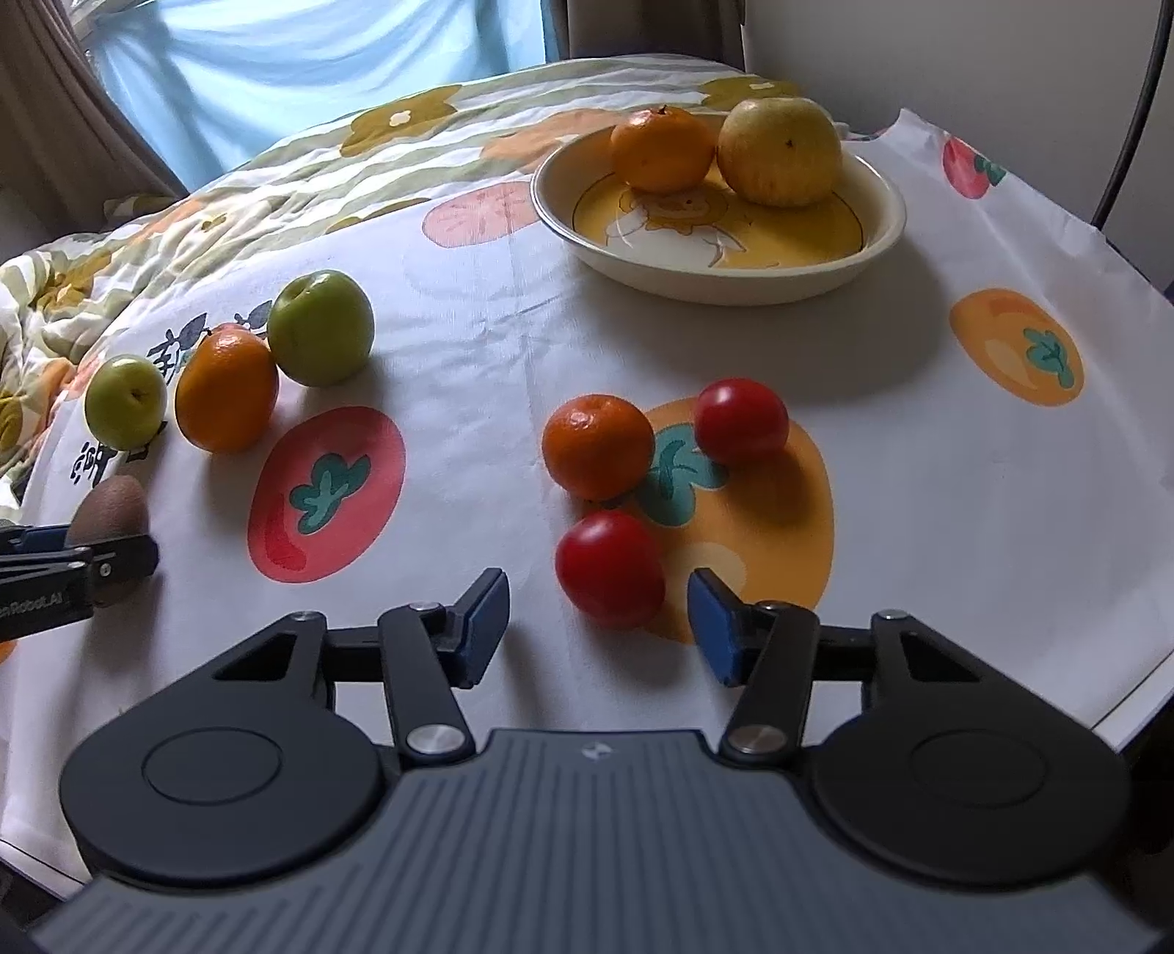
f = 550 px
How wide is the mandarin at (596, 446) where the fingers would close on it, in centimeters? 3.6 cm.
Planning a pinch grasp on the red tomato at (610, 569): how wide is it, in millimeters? 30 mm.
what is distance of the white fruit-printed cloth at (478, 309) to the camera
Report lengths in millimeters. 259 mm.
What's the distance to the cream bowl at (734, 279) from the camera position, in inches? 8.0 in.
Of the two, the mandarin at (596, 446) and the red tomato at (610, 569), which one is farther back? The mandarin.
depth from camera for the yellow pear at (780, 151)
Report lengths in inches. 9.5 in.
